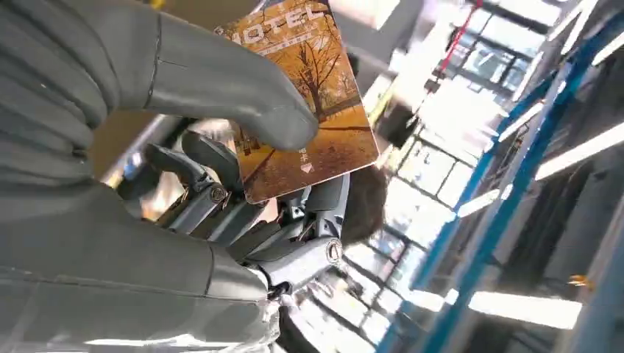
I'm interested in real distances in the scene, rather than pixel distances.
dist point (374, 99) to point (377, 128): 0.44 m
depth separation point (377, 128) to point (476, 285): 0.79 m
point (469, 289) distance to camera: 4.02 m
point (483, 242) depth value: 4.09 m
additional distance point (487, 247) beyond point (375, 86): 1.19 m
